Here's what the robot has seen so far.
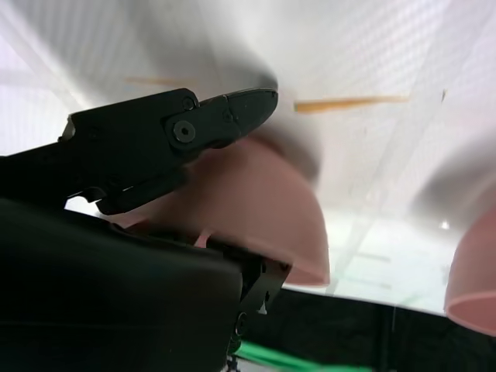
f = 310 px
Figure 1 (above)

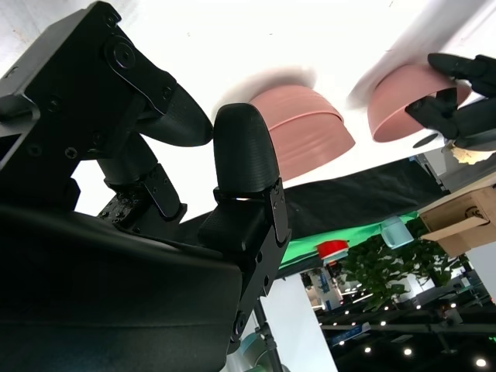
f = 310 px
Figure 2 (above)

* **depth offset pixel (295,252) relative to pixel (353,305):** -308 cm
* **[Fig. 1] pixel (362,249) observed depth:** 29 cm
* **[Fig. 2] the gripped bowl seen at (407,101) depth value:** 34 cm
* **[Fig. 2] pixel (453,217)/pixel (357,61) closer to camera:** pixel (357,61)
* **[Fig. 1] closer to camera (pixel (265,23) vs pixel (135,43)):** pixel (265,23)
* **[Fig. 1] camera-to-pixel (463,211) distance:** 19 cm
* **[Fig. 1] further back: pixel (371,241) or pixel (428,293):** pixel (428,293)
